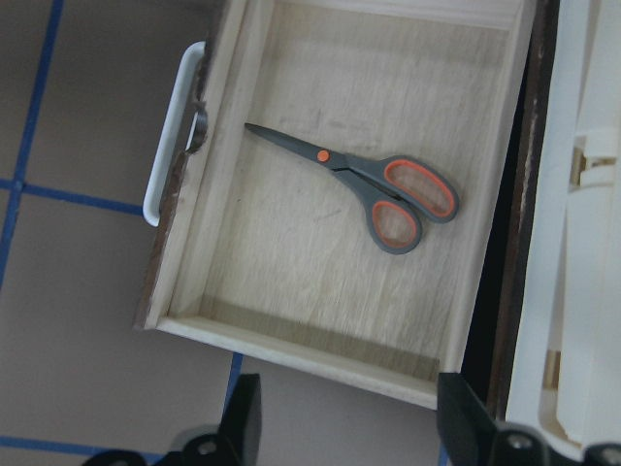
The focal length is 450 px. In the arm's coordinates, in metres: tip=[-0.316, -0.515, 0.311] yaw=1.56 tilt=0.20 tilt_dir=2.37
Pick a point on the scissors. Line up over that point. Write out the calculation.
Scissors: at (398, 184)
Going straight down, the gripper lands at: (290, 312)
Error right in the picture ~ 0.087 m
Error up in the picture ~ 0.107 m
Picture right, in the arm's axes = (cos(yaw), sin(yaw)) = (cos(1.56), sin(1.56)) = (0.011, 1.000)
Picture up, in the arm's axes = (-sin(yaw), cos(yaw)) = (-1.000, 0.011)
Move = error right * picture right + error up * picture up = 0.087 * (0.011, 1.000) + 0.107 * (-1.000, 0.011) = (-0.106, 0.088) m
Target = tip + move = (-0.316, -0.515) + (-0.106, 0.088) = (-0.422, -0.427) m
Distance to move = sqrt((-0.106)**2 + 0.088**2) = 0.138 m
Already lined up (within 0.02 m)? 0.138 >= 0.02, so no
